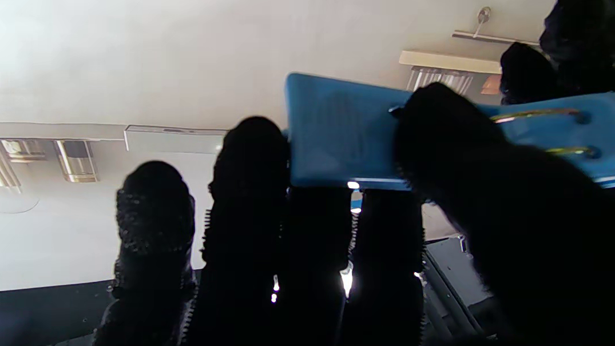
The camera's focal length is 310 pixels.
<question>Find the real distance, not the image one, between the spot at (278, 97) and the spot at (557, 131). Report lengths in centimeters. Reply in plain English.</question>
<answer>My estimate is 60.4 centimeters.</answer>
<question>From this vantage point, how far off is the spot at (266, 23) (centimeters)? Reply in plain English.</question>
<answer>Estimated at 57.7 centimeters.</answer>
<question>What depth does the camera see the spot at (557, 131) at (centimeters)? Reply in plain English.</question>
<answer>About 10.9 centimeters from the camera.</answer>
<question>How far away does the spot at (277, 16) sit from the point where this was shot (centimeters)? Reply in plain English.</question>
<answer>Maybe 57.6 centimeters.</answer>
